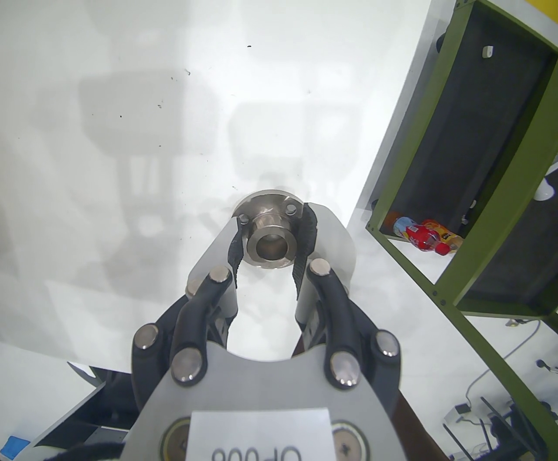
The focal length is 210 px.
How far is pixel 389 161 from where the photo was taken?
0.698 meters

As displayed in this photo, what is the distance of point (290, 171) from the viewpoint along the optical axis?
122mm

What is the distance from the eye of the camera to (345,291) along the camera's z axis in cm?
7.9

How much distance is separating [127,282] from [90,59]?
149 mm

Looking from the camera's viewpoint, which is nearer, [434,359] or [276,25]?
[276,25]

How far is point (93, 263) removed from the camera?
0.159m

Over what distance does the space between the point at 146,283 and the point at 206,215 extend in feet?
0.273

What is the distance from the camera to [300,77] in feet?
0.330

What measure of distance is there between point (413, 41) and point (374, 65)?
22mm

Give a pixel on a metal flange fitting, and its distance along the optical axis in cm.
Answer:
[268,236], 11.6 cm

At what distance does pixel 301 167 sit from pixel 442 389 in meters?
2.285

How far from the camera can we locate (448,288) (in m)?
0.397

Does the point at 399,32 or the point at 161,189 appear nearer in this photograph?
the point at 399,32

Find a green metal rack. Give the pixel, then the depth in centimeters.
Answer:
[409, 144], 55.8 centimeters

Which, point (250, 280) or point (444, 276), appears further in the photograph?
point (444, 276)

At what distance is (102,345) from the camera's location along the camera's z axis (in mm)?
208

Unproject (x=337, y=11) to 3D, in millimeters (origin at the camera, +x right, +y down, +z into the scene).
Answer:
(32, -98, 88)

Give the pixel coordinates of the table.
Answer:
(109, 130)

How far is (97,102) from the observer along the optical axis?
108 millimetres

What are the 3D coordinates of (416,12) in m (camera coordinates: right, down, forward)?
(0.071, -0.100, 0.086)
